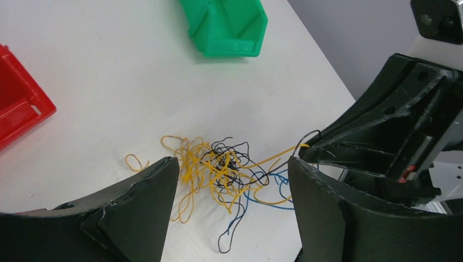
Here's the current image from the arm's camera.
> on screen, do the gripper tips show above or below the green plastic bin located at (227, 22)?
below
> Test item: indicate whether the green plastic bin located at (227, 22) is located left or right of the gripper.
left
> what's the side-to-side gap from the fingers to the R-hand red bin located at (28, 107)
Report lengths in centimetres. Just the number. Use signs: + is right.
-19.6
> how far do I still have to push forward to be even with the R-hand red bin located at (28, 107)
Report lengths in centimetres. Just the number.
7.9
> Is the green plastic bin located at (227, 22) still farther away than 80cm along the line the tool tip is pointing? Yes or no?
no
